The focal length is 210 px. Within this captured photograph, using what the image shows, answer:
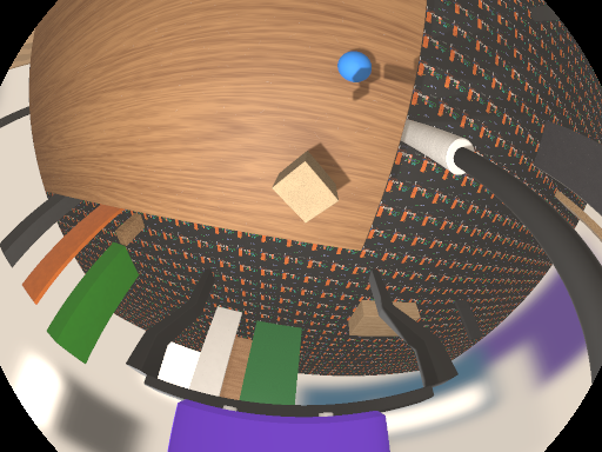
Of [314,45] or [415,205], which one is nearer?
[314,45]

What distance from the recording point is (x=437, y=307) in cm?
204.6

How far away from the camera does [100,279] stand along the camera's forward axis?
143.4 cm

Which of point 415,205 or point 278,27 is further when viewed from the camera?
point 415,205

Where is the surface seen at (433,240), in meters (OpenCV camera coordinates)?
(1.114, 0.124, 1.489)

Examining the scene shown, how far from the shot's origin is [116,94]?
317 millimetres

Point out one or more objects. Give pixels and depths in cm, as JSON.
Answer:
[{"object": "box", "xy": [306, 187], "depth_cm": 36.7}, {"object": "ball", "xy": [354, 66], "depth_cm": 25.8}]

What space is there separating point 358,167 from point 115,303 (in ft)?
9.44

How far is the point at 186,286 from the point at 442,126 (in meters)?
2.87

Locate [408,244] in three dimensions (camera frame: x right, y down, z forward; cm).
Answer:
(88.0, 14.9, 152.8)

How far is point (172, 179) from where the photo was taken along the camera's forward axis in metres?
0.46

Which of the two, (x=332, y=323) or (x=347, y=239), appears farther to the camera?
(x=332, y=323)

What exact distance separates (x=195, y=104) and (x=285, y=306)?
2095 millimetres

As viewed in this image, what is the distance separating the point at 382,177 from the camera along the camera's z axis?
1.393 feet

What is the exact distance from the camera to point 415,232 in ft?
4.79

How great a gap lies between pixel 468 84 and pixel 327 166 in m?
1.34

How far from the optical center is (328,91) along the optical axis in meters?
0.34

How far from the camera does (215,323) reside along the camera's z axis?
2078 mm
